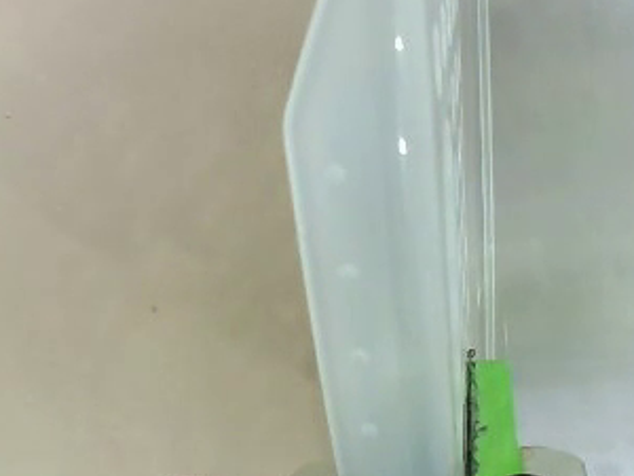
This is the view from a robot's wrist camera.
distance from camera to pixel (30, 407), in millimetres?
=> 204 millimetres
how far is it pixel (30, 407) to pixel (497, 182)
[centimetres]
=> 14.1 centimetres
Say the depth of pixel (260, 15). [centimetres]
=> 15.1 centimetres
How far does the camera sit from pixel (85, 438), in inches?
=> 8.1 inches
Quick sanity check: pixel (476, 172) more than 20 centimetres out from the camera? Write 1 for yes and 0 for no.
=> 0
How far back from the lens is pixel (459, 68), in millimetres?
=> 147 millimetres
